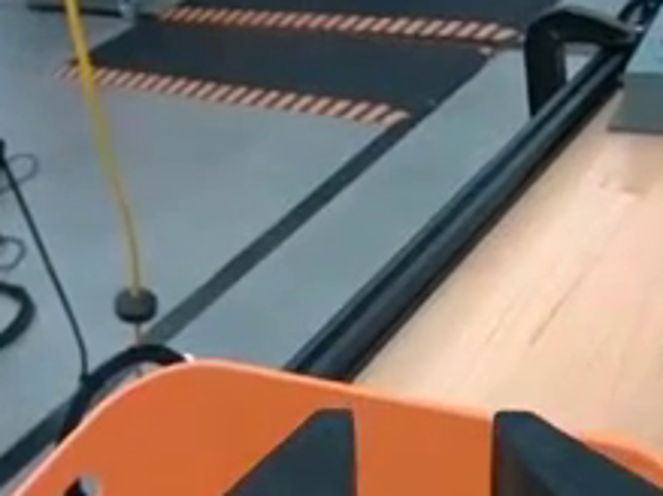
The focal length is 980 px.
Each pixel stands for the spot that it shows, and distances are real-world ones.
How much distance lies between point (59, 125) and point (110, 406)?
2.74 meters

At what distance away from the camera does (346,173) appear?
7.685 feet

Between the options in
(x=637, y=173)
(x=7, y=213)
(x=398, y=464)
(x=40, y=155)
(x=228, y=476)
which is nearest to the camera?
(x=398, y=464)

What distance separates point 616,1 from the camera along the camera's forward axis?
9.622 feet

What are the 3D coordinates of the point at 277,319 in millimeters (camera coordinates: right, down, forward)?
(-104, 139, 1910)

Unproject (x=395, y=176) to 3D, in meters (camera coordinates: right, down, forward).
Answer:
(0.149, -0.164, 2.296)

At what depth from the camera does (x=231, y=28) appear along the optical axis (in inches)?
132.45

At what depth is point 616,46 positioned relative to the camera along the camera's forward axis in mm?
637

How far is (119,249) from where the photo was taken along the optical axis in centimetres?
226.5

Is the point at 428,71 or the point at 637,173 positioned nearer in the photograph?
the point at 637,173

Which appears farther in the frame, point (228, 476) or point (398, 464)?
point (228, 476)

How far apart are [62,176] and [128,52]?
0.85m

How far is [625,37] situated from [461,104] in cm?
192.5

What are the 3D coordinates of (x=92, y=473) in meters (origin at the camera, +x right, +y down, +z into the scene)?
(-0.081, 0.077, 0.332)

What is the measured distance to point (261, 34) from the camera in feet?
10.68

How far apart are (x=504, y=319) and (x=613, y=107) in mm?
216

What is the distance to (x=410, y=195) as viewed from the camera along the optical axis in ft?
7.23

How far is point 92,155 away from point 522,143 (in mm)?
2305

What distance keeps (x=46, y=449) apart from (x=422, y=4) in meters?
2.01

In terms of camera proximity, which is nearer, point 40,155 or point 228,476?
point 228,476

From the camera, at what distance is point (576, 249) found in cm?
49.8

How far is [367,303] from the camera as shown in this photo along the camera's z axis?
0.46m

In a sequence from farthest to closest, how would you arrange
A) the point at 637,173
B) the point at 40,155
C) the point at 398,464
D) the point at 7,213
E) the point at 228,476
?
the point at 40,155, the point at 7,213, the point at 637,173, the point at 228,476, the point at 398,464
